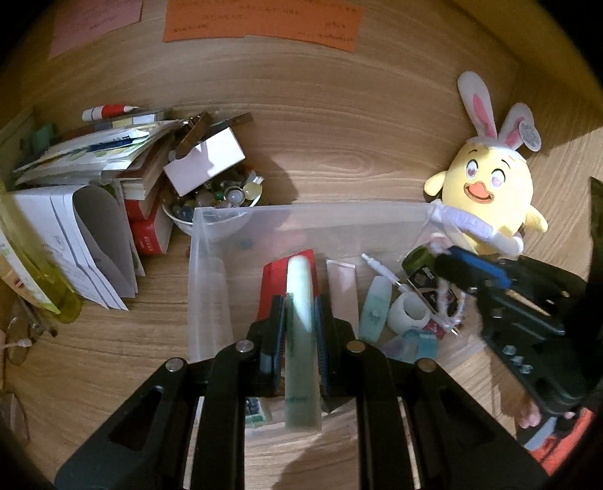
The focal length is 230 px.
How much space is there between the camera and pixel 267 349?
0.254ft

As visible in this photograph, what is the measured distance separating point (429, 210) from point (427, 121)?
0.15 meters

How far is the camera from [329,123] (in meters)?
0.26

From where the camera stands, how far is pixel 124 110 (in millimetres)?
161

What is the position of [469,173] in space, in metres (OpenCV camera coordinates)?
(0.241, -0.101, 0.258)

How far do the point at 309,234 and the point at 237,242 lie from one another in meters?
0.07

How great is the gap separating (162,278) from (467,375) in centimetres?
34.0

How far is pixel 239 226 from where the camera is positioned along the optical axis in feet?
0.62

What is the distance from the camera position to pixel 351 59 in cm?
19.9

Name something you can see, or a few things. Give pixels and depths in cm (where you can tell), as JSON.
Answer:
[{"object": "pale green tube", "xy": [301, 339], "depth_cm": 10.7}, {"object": "clear bin", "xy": [211, 264]}]

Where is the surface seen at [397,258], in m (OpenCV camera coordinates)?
(0.120, 0.018, 0.272)

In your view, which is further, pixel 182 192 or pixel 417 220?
pixel 417 220

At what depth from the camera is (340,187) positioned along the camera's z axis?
1.084 ft

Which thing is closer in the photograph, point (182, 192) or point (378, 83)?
point (182, 192)

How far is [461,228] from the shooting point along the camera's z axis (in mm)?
257

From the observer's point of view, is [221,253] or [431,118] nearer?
[221,253]

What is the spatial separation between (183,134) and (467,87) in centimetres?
38.2

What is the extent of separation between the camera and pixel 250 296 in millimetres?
210
